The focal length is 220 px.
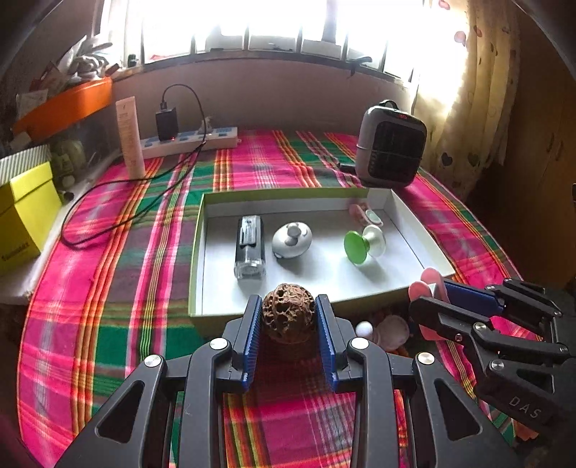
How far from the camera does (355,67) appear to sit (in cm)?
47.2

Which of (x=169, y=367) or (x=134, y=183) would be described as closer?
(x=169, y=367)

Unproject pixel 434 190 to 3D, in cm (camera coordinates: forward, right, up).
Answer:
(38.5, 31.1, 11.5)

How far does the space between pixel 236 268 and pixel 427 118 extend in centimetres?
78.1

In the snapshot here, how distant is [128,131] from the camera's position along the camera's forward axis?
9.88 inches

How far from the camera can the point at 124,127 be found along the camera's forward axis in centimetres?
24.5

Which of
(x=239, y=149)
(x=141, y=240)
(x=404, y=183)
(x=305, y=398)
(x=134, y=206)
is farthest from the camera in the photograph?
(x=239, y=149)

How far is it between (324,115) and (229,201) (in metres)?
0.483

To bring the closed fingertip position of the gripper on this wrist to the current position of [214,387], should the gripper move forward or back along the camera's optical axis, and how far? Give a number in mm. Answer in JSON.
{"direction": "back", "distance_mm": 74}

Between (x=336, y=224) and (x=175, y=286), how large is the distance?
18.8cm

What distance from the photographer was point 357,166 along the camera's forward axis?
13.30 inches

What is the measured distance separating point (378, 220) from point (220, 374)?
0.228 m

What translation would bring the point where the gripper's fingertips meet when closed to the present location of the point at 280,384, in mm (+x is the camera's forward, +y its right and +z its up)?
(5, -5, -64)

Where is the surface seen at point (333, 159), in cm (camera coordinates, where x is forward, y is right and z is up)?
(40.6, 8.9, 16.6)

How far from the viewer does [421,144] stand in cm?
28.8

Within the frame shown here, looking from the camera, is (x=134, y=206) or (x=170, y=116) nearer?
(x=134, y=206)

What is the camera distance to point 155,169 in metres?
0.339

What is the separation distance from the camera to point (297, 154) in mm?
406

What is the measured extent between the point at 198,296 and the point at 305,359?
95 millimetres

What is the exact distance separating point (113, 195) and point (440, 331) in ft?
1.408

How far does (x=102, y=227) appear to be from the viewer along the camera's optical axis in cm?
22.2

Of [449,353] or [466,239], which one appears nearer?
[449,353]

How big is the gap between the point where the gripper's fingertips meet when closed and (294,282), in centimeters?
6.8

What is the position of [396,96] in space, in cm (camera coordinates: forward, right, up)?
(54.8, 35.8, 48.8)

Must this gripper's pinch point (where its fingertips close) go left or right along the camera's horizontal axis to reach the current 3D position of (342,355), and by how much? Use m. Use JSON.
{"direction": "right", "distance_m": 0.020}

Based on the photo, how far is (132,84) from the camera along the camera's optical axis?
1.139 feet

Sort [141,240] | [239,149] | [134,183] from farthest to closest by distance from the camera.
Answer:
[239,149], [134,183], [141,240]
